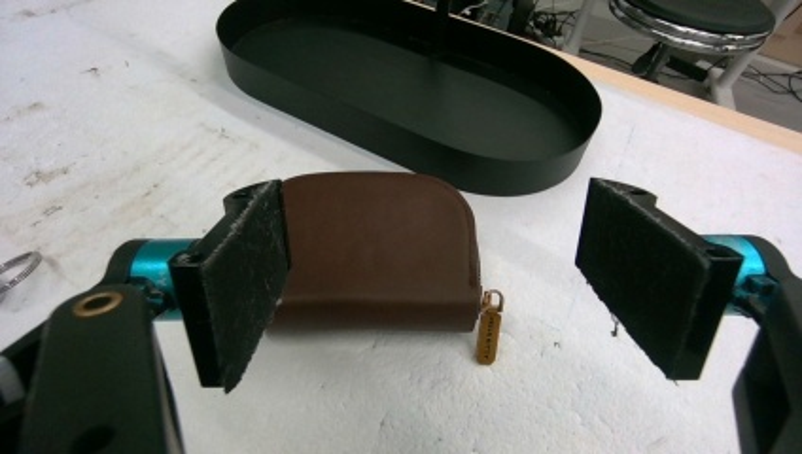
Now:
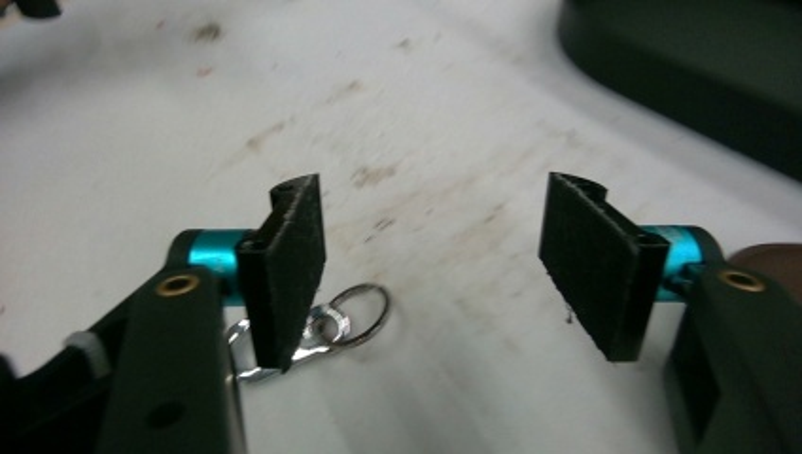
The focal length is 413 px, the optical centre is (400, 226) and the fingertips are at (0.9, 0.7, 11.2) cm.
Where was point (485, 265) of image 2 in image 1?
[137, 225]
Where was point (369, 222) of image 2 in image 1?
[37, 211]
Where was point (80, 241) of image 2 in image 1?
out of view
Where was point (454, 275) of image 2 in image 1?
[110, 236]
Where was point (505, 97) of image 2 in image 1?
[177, 108]
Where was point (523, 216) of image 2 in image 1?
[174, 188]
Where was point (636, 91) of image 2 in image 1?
[270, 98]
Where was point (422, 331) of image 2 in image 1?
[75, 279]
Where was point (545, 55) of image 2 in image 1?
[215, 76]
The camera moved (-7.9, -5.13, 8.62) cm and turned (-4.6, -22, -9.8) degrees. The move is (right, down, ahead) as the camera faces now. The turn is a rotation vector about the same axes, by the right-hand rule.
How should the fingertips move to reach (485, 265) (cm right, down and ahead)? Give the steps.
Match in image 1: (137, 225)
Lens distortion: small
Corrected for the turn = (137, 225) rotated by (4.6, 22, 9.8) degrees = (328, 168)
Shift in x = 328 - 485 = -157 px
Pixels from centre = 328 - 400 = -72 px
Depth = (focal length · move right - pixels from centre · move ahead) / shift = (413 · (-7.9) - (-72) · 8.62) / (-157) = (-3262.7 - (-620.64)) / (-157) = -2642.06 / (-157) = 16.8 cm
Right of the camera = (x - centre x) · depth / focal length = (485 - 400) · 16.8 / 413 = 3.5 cm
Down from the camera = (y - centre y) · depth / focal length = (265 - 226) · 16.8 / 413 = 1.6 cm
From the fingertips = (right, down, depth) - fingertips = (3.5, 1.6, 16.8) - (0.9, 0.7, 11.2) = (2.6, 0.9, 5.6) cm
Would closing now pinch that exact spot? no
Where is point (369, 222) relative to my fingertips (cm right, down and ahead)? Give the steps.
Match in image 1: (37, 211)
Lens distortion: small
Corrected for the turn = (37, 211) rotated by (4.6, 22, 9.8) degrees = (261, 146)
Shift in x = 261 - 369 = -108 px
Pixels from centre = 261 - 400 = -139 px
Depth = (focal length · move right - pixels from centre · move ahead) / shift = (413 · (-7.9) - (-139) · 8.62) / (-108) = (-3262.7 - (-1198.18)) / (-108) = -2064.52 / (-108) = 19.1 cm
Right of the camera = (x - centre x) · depth / focal length = (369 - 400) · 19.1 / 413 = -1.4 cm
Down from the camera = (y - centre y) · depth / focal length = (222 - 226) · 19.1 / 413 = -0.2 cm
From the fingertips = (right, down, depth) - fingertips = (-1.4, -0.2, 19.1) - (0.9, 0.7, 11.2) = (-2.3, -0.9, 7.9) cm
Would closing now pinch that exact spot? no
